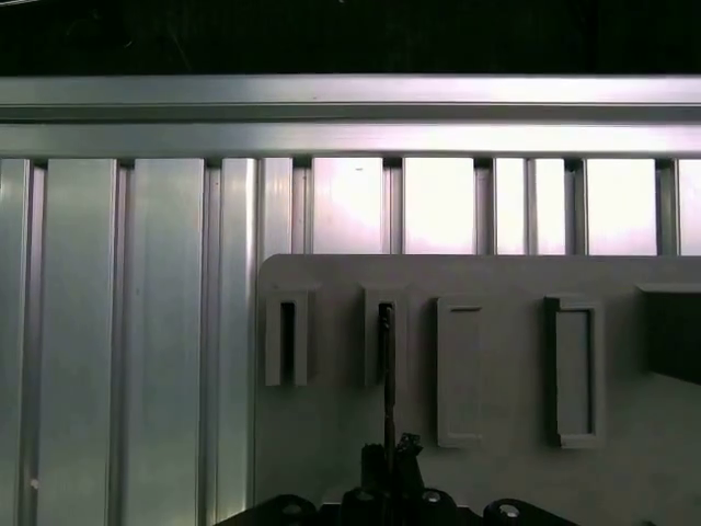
From where this photo was taken, how far away is the point at (318, 48)? -> 96.1 centimeters
Let me know the depth of the grey fixture plate @ (493, 363). -> 17.8 centimeters
Report the depth value at the point at (54, 284). -> 18.6 centimeters
i need the depth for the point at (124, 27) -> 96.0 centimeters
Tell me how far into the scene the point at (632, 473) sits, measured from the camera. -> 17.8 centimeters
Compute the depth of the point at (565, 129) in camera coordinates. -> 18.7 centimeters
I'm wondering how far the grey fixture plate @ (493, 363) is from the point at (54, 284). -> 19.0 centimeters
